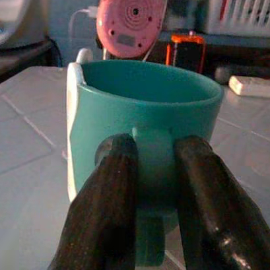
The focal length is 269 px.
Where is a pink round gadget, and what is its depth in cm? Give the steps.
Pixel: (137, 15)
Edge pixels: (98, 8), (162, 24)
Span in the image = sqrt((162 - 98)^2 + (24 - 8)^2) = 66 px
Real span: about 13.0 cm
Depth = focal length * real span / span in the image = 269 * 13.0 / 66 = 53.0 cm
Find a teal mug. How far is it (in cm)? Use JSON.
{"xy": [144, 121], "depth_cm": 10.4}
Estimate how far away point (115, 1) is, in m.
0.49
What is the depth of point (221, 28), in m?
0.55
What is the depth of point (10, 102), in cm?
38.4
